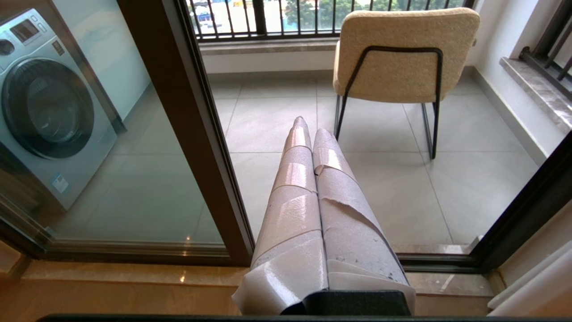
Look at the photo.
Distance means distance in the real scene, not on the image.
Operator: Between point (557, 57) and point (212, 119), how far is it?
Robot: The distance is about 196 centimetres.
Operator: please estimate depth for point (141, 107)
Robot: It's about 66 centimetres away.
Operator: What is the depth value of point (212, 119)?
Robot: 70 centimetres, roughly.
